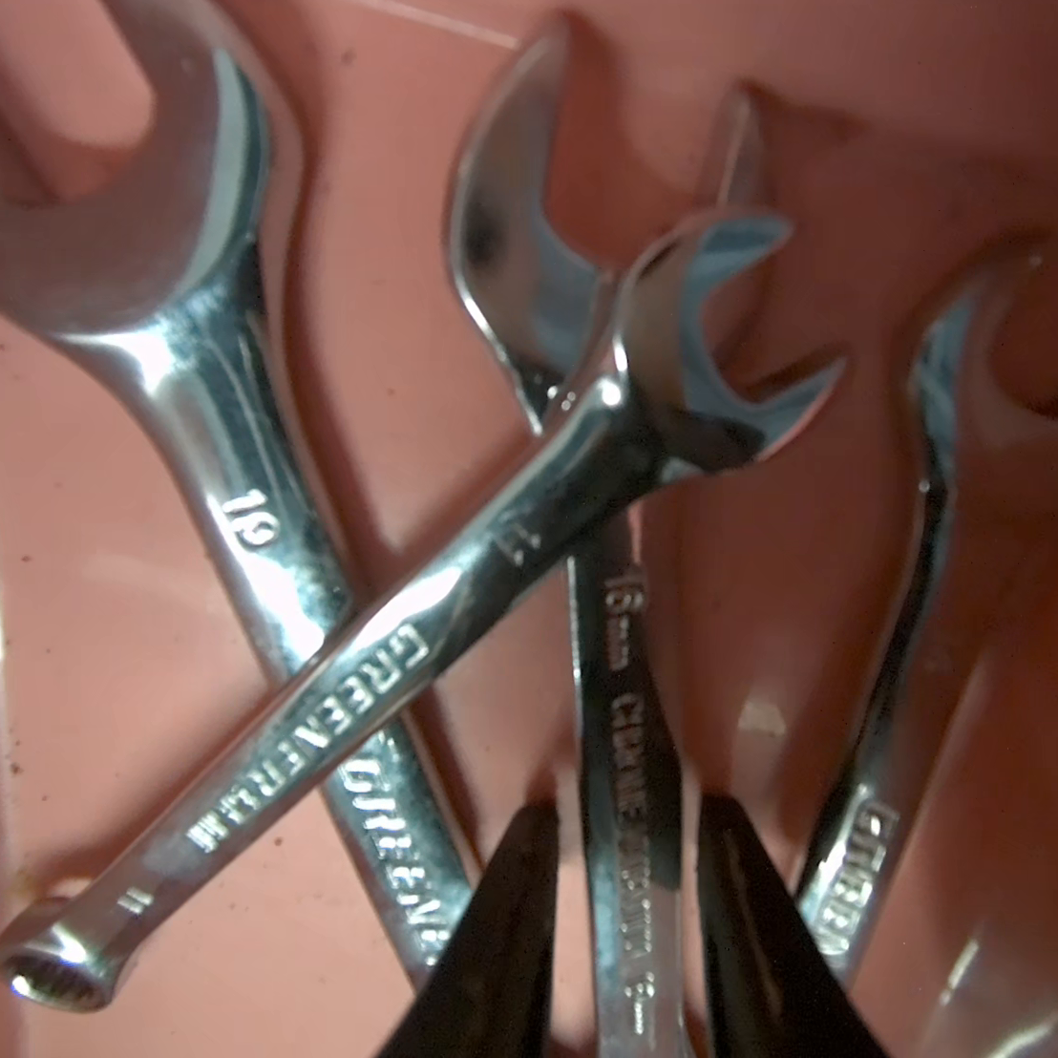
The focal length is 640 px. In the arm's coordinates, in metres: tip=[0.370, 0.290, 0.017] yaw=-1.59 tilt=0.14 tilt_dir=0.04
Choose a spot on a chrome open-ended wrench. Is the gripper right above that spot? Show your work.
Chrome open-ended wrench: pixel (653, 423)
Going straight down, the gripper lands at: (623, 842)
Error right in the image ≈ 0.003 m
Error up in the image ≈ 0.061 m
Image right, in the arm's axes = (cos(yaw), sin(yaw)) = (cos(-1.59), sin(-1.59)) = (-0.019, -1.000)
Image up, in the arm's axes = (-sin(yaw), cos(yaw)) = (1.000, -0.019)
Move = error right × image right + error up × image up = 0.003 × (-0.019, -1.000) + 0.061 × (1.000, -0.019) = (0.061, -0.004) m
Goal = tip + move = (0.370, 0.290) + (0.061, -0.004) = (0.431, 0.286) m
Distance to move = √(0.061² + (-0.004)²) = 0.061 m
Lined up (within 0.02 m)? 0.061 ≥ 0.02, so no
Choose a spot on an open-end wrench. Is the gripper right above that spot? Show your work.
Open-end wrench: pixel (125, 276)
Going straight down, the gripper lands at: (623, 842)
Error right in the image ≈ -0.050 m
Error up in the image ≈ 0.075 m
Image right, in the arm's axes = (cos(yaw), sin(yaw)) = (cos(-1.59), sin(-1.59)) = (-0.019, -1.000)
Image up, in the arm's axes = (-sin(yaw), cos(yaw)) = (1.000, -0.019)
Move = error right × image right + error up × image up = -0.050 × (-0.019, -1.000) + 0.075 × (1.000, -0.019) = (0.076, 0.049) m
Goal = tip + move = (0.370, 0.290) + (0.076, 0.049) = (0.446, 0.339) m
Distance to move = √(0.076² + 0.049²) = 0.090 m
Lined up (within 0.02 m)? 0.090 ≥ 0.02, so no
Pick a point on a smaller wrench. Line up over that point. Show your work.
Smaller wrench: pixel (1016, 467)
Going straight down, the gripper lands at: (623, 842)
Error right in the image ≈ 0.048 m
Error up in the image ≈ 0.055 m
Image right, in the arm's axes = (cos(yaw), sin(yaw)) = (cos(-1.59), sin(-1.59)) = (-0.019, -1.000)
Image up, in the arm's axes = (-sin(yaw), cos(yaw)) = (1.000, -0.019)
Move = error right × image right + error up × image up = 0.048 × (-0.019, -1.000) + 0.055 × (1.000, -0.019) = (0.054, -0.049) m
Goal = tip + move = (0.370, 0.290) + (0.054, -0.049) = (0.424, 0.241) m
Distance to move = √(0.054² + (-0.049)²) = 0.073 m
Lined up already (within 0.02 m)? 0.073 ≥ 0.02, so no
